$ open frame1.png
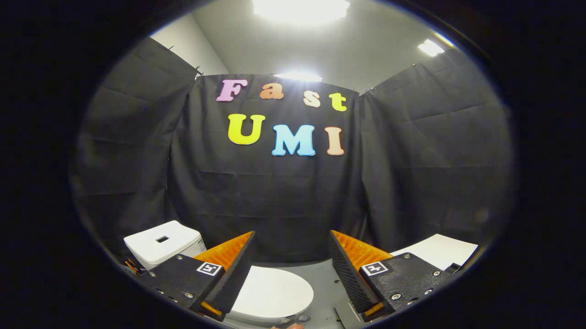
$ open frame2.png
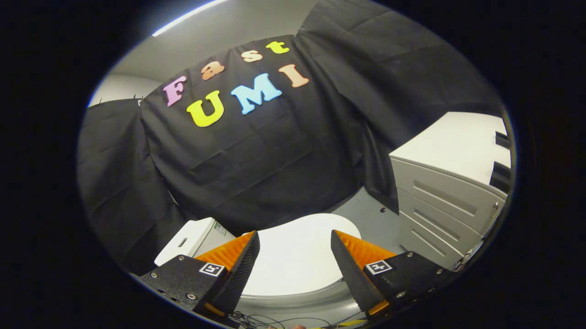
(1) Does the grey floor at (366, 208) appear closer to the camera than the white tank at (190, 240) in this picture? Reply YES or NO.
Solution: NO
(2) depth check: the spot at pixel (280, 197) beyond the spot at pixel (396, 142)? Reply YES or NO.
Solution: YES
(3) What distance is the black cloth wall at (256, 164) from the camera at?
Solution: 1123 mm
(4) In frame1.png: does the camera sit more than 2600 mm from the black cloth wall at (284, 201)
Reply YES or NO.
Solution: NO
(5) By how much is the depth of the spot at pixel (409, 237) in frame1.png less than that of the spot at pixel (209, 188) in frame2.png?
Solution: 393 mm
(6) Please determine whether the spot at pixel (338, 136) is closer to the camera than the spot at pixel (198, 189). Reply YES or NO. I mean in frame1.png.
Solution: NO
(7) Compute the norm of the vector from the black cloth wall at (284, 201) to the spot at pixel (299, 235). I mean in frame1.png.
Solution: 368 mm
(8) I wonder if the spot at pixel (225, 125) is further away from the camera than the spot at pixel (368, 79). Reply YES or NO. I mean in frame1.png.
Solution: NO
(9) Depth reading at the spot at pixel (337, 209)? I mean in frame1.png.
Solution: 1259 mm
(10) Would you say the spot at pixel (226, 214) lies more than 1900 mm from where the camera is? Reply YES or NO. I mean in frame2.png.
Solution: NO
